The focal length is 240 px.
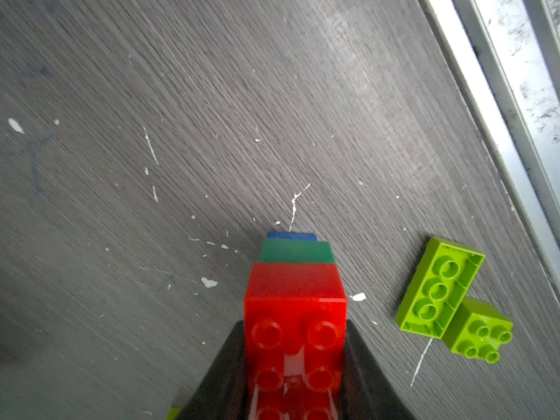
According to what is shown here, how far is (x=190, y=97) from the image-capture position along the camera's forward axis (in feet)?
0.429

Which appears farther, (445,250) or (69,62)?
(445,250)

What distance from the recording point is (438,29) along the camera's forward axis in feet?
0.391

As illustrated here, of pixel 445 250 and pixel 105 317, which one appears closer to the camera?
pixel 445 250

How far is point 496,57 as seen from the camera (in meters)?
0.122

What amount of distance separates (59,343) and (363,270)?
22.8cm

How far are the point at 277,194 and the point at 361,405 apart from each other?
107mm

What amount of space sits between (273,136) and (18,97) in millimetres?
141

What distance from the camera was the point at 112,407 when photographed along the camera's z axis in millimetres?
202

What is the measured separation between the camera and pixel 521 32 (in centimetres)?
11.8

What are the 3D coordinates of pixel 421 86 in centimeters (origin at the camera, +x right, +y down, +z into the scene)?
(8.0, -6.5, 12.8)

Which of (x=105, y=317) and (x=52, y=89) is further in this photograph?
(x=105, y=317)

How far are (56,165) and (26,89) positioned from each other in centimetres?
3.9

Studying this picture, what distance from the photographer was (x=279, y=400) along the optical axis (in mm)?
75

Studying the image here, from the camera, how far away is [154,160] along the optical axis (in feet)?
0.464

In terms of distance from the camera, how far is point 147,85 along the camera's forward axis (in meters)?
0.129

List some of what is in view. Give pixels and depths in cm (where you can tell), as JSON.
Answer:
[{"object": "lime oblong brick", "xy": [438, 287], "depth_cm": 15.8}, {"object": "lime square brick", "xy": [480, 331], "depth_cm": 15.2}, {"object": "partly built carrot", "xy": [295, 287]}, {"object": "metal rail", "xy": [514, 153], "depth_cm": 13.7}]

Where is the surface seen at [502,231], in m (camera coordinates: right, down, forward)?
(0.151, 0.013, 0.153)
